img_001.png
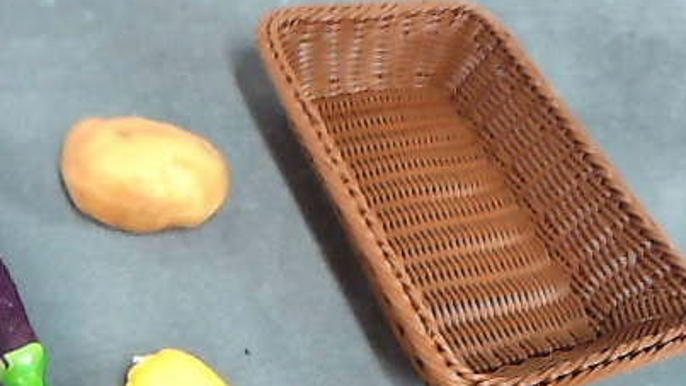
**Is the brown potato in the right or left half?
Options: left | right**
left

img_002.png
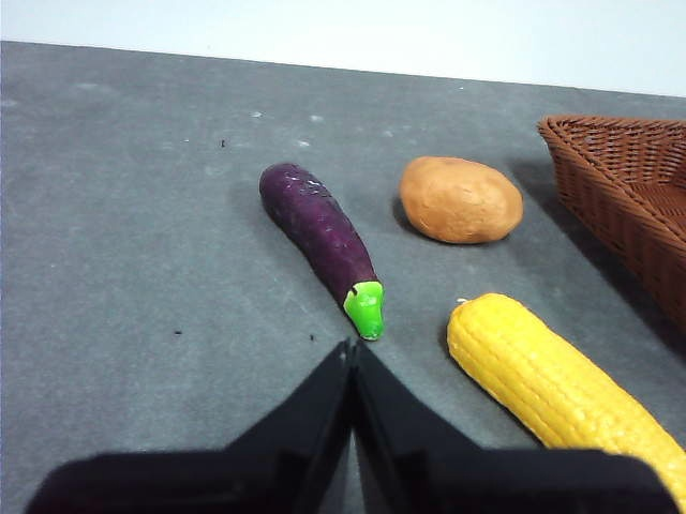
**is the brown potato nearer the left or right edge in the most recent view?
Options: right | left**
right

